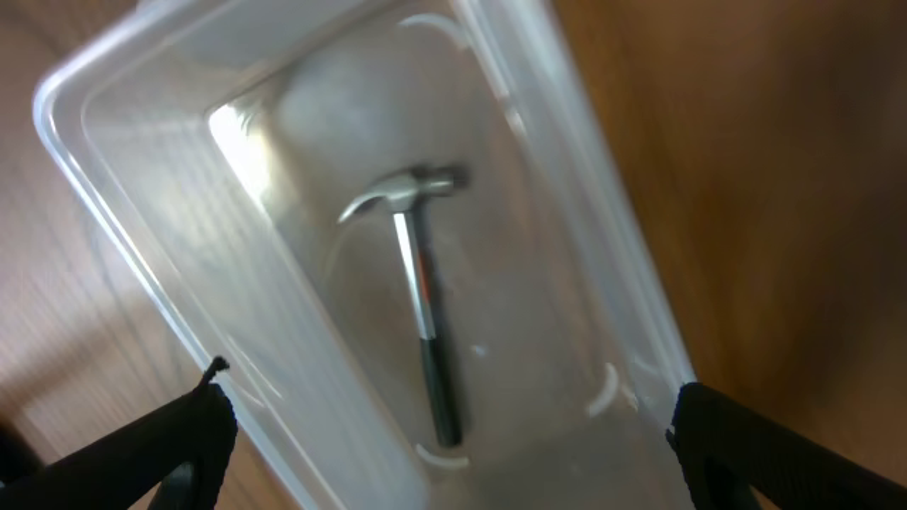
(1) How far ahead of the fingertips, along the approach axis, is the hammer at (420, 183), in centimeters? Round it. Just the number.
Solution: 19
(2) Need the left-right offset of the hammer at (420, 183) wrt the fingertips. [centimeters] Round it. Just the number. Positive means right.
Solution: -2
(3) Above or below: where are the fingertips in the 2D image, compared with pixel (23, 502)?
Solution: above
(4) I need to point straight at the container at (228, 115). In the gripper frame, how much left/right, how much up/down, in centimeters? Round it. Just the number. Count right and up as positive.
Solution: (-13, 3)
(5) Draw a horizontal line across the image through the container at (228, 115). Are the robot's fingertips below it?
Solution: yes
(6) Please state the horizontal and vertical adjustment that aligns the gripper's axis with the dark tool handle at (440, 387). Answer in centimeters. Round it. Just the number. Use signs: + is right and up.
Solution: (-1, -13)
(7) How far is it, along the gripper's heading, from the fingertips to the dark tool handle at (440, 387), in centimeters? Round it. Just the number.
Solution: 17
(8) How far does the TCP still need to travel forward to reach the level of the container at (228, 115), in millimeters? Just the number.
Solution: 197
